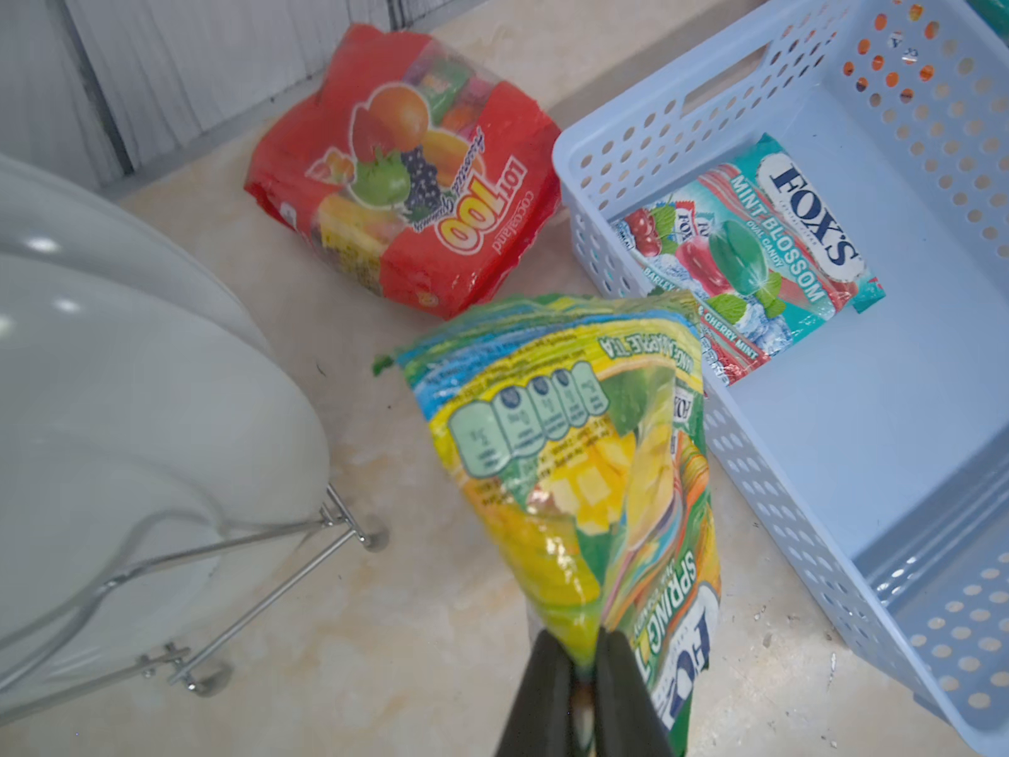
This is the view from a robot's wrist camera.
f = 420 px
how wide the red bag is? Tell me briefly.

Probably around 148 mm.

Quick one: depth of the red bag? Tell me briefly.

The depth is 244 mm.

